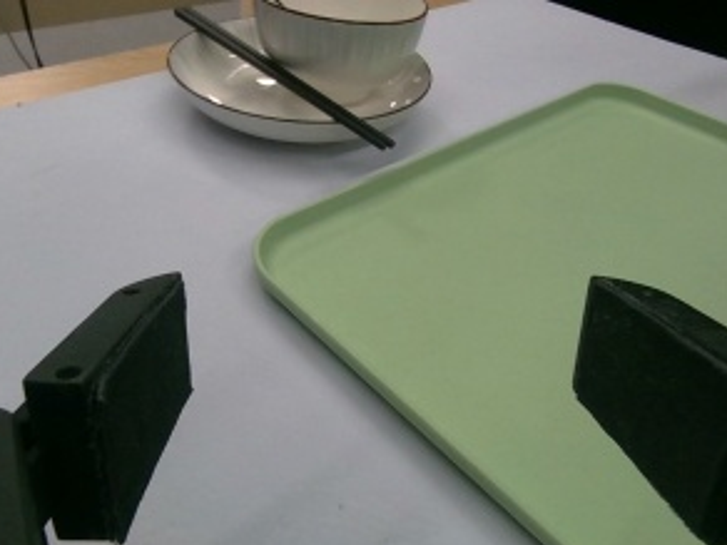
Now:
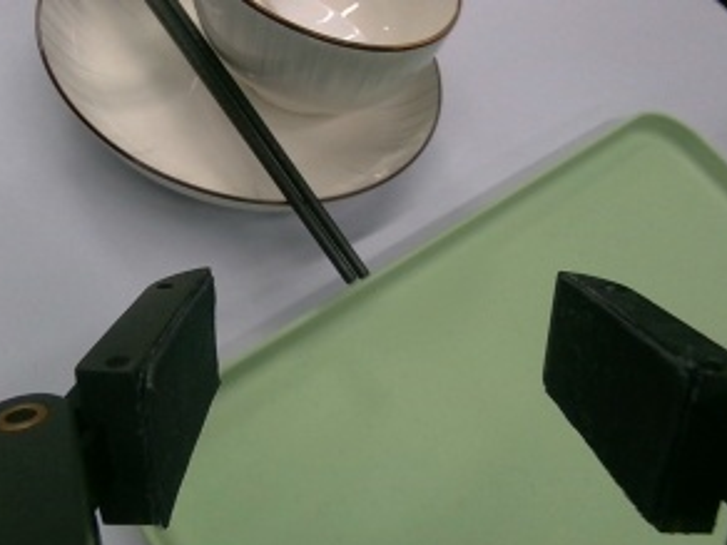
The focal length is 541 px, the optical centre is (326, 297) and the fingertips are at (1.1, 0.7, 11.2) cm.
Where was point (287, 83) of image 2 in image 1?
[326, 67]
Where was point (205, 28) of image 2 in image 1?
[269, 52]
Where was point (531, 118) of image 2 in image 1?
[507, 98]
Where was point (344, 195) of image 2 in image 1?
[372, 117]
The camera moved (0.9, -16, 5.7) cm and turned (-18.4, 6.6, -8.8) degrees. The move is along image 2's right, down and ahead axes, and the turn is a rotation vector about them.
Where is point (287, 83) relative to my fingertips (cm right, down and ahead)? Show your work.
Same point in image 1: (326, 67)
Lens distortion: small
Without the rotation = (326, 67) rotated by (18.4, -6.6, 8.8) degrees = (315, -183)
Disparity in y = -183 - 83 = -266 px
Pixels from centre = -183 - 297 = -480 px
Depth = (focal length · move down - pixels from centre · move ahead) / disparity = (541 · (-16) - (-480) · 5.7) / (-266) = (-8656 - (-2736)) / (-266) = -5920 / (-266) = 22.3 cm
Right of the camera = (x - centre x) · depth / focal length = (287 - 326) · 22.3 / 541 = -1.6 cm
Down from the camera = (y - centre y) · depth / focal length = (83 - 297) · 22.3 / 541 = -8.8 cm
Offset = (right, down, depth) - fingertips = (-1.6, -8.8, 22.3) - (1.1, 0.7, 11.2) = (-2.7, -9.5, 11.1) cm
Between the fingers? no
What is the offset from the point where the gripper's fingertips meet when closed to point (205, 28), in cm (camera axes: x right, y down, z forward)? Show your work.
Same point in image 1: (269, 52)
Lens distortion: small
Without the rotation = (269, 52) rotated by (18.4, -6.6, 8.8) degrees = (247, -224)
Disparity in y = -224 - 28 = -252 px
Pixels from centre = -224 - 297 = -521 px
Depth = (focal length · move down - pixels from centre · move ahead) / disparity = (541 · (-16) - (-521) · 5.7) / (-252) = (-8656 - (-2969.7)) / (-252) = -5686.3 / (-252) = 22.6 cm
Right of the camera = (x - centre x) · depth / focal length = (205 - 326) · 22.6 / 541 = -5.1 cm
Down from the camera = (y - centre y) · depth / focal length = (28 - 297) · 22.6 / 541 = -11.2 cm
Offset = (right, down, depth) - fingertips = (-5.1, -11.2, 22.6) - (1.1, 0.7, 11.2) = (-6.2, -11.9, 11.4) cm
Between the fingers? no
